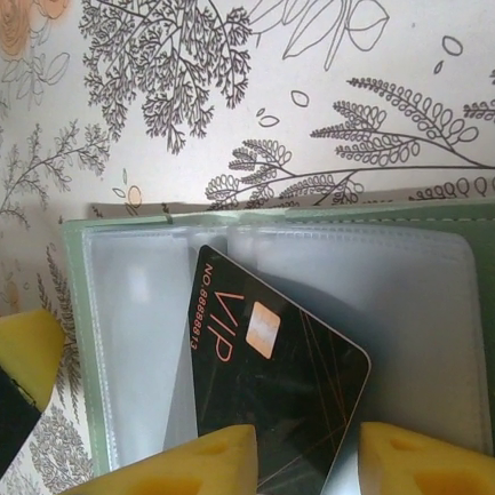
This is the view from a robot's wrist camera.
Q: Are my finger tips less than 50mm off from the thin credit card?
A: Yes.
